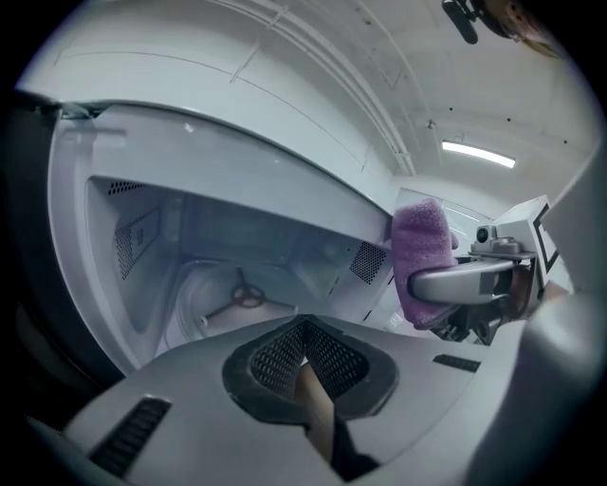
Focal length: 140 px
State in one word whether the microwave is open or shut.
Open
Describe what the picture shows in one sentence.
A fisheye view from a gripper shows the empty inside of a white microwave, with another robot gripper on the right holding a fuzzy purple cloth or sponge.
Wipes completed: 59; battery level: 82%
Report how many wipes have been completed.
59 wipes
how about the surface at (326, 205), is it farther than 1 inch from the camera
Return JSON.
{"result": true}
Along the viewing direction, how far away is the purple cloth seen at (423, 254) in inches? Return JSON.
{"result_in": 3.8}
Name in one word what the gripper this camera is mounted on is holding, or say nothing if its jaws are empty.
Nothing
